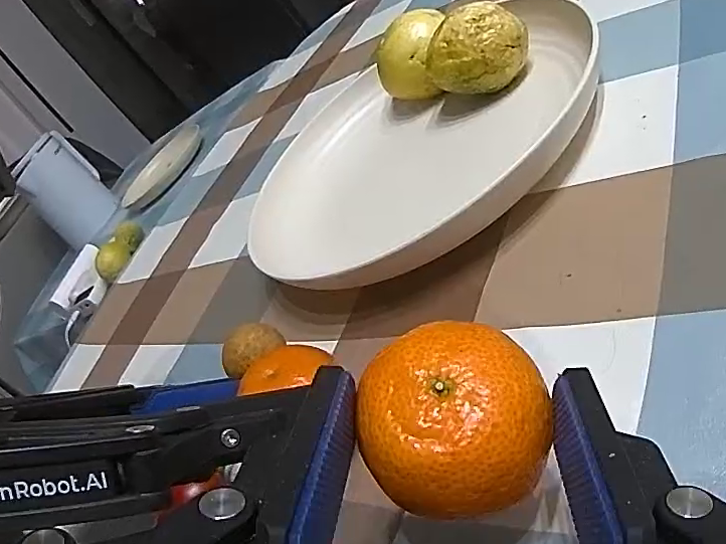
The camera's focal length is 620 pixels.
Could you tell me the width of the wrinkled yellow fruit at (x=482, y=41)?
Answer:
48mm
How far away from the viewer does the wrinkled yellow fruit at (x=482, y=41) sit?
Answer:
287mm
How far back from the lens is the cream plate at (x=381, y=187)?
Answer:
318mm
